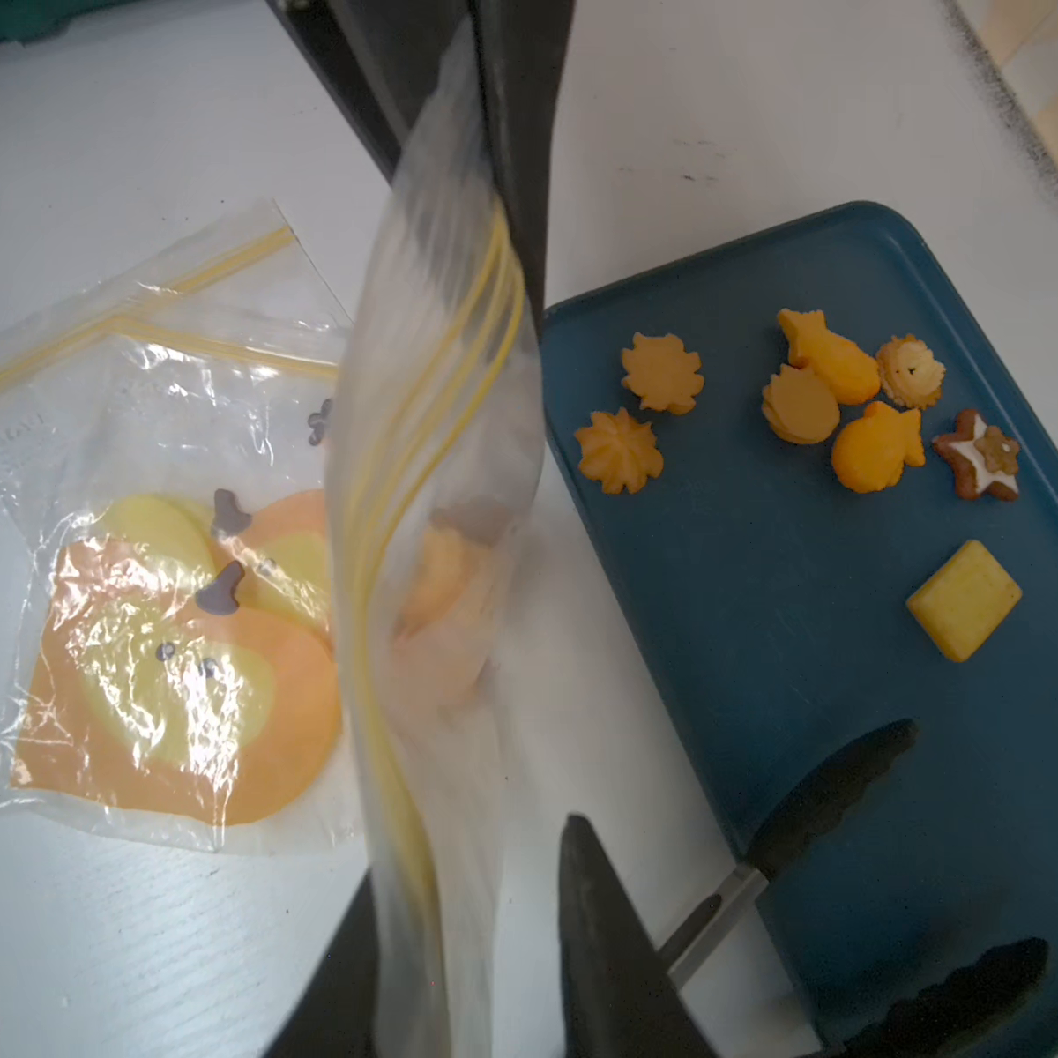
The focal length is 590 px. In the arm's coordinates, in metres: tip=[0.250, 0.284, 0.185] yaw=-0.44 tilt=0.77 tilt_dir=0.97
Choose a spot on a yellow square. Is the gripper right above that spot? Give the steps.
Yellow square: pixel (961, 604)
Going straight down, the gripper lands at: (418, 767)
Offset right in the image ~ 0.269 m
Offset up in the image ~ 0.072 m
Image right, in the arm's axes = (cos(yaw), sin(yaw)) = (cos(-0.44), sin(-0.44)) = (0.905, -0.426)
Image up, in the arm's axes = (-sin(yaw), cos(yaw)) = (0.426, 0.905)
Move = offset right * image right + offset up * image up = 0.269 * (0.905, -0.426) + 0.072 * (0.426, 0.905) = (0.274, -0.049) m
Goal = tip + move = (0.250, 0.284) + (0.274, -0.049) = (0.524, 0.235) m
Distance to move = sqrt(0.274**2 + (-0.049)**2) = 0.278 m
Lined up (within 0.02 m)? 0.278 >= 0.02, so no
